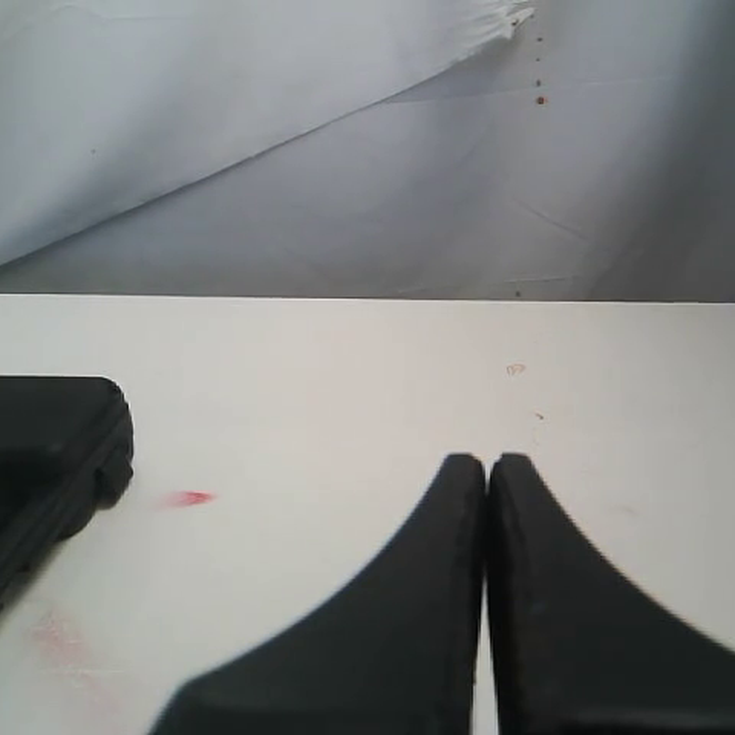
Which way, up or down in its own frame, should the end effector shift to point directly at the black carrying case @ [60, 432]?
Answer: Down.
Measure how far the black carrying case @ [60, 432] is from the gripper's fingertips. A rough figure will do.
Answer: About 0.36 meters.
